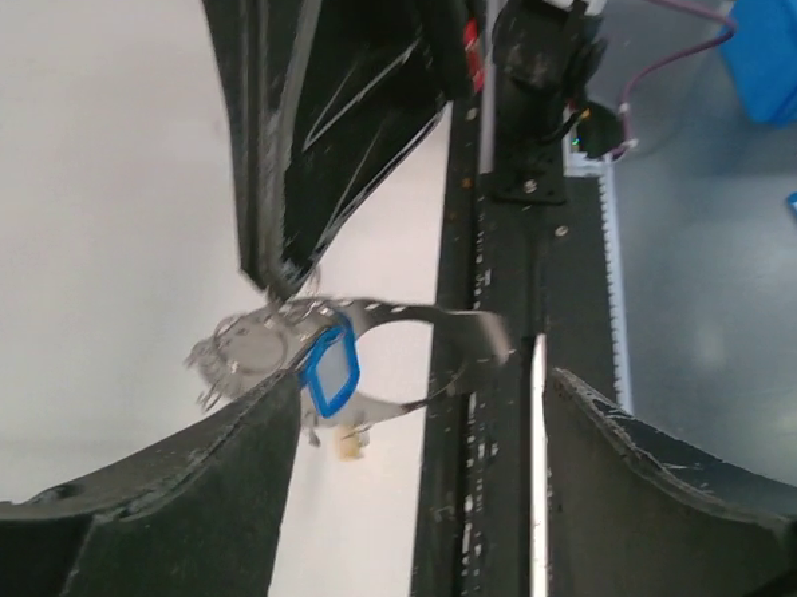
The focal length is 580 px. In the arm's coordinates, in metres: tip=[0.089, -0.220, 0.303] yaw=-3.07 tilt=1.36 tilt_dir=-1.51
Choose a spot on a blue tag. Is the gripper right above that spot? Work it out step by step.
Blue tag: pixel (342, 359)
Where the gripper would land: (401, 529)
Error right in the picture ≈ -0.023 m
Error up in the picture ≈ 0.016 m
Picture right, in the arm's axes = (cos(yaw), sin(yaw)) = (cos(-3.07), sin(-3.07)) = (-0.997, -0.072)
Picture up, in the arm's axes = (-sin(yaw), cos(yaw)) = (0.072, -0.997)
Move = error right × picture right + error up × picture up = -0.023 × (-0.997, -0.072) + 0.016 × (0.072, -0.997) = (0.024, -0.014) m
Goal = tip + move = (0.089, -0.220) + (0.024, -0.014) = (0.113, -0.234) m
Length of the move = √(0.024² + (-0.014)²) = 0.028 m
Lined up (within 0.02 m)? 0.028 ≥ 0.02, so no
